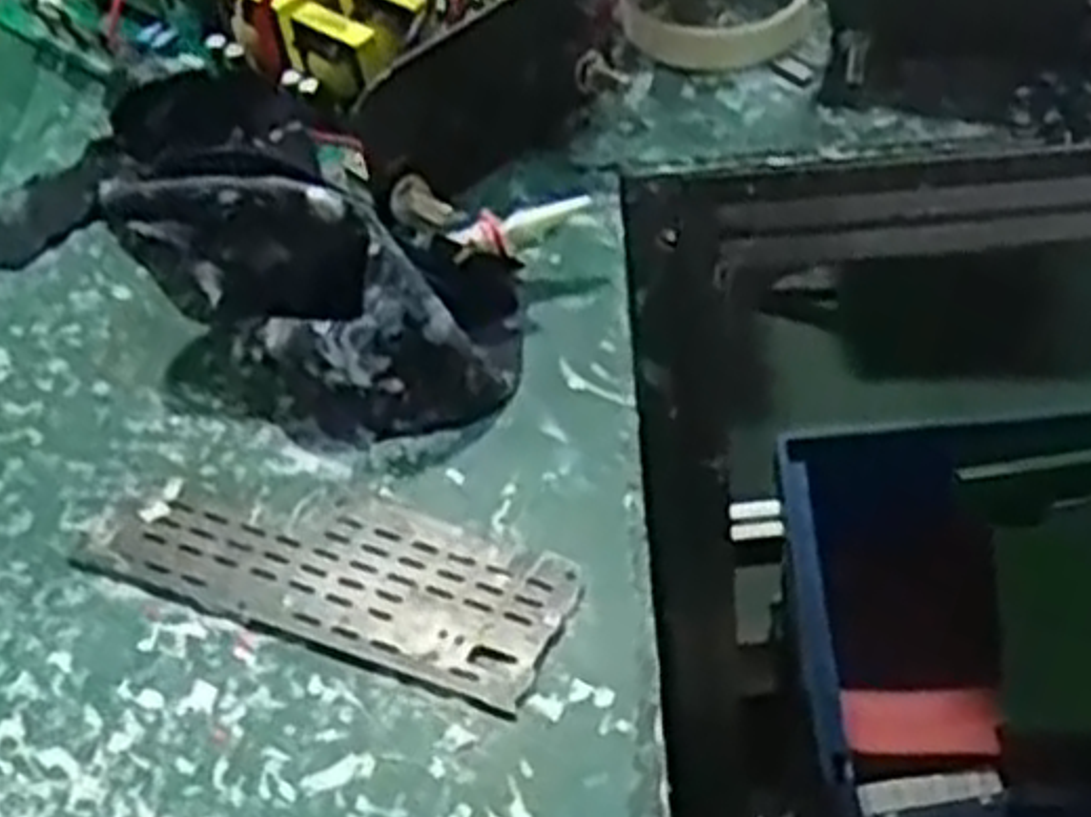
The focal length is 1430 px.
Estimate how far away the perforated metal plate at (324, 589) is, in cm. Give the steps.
Opposite edges: (110, 513), (544, 662)
Actual span: about 14.4 cm
Span in the image = sqrt((544 - 110)^2 + (662 - 513)^2) = 459 px
Distance = focal length * actual span / span in the image = 1430 * 14.4 / 459 = 44.9 cm
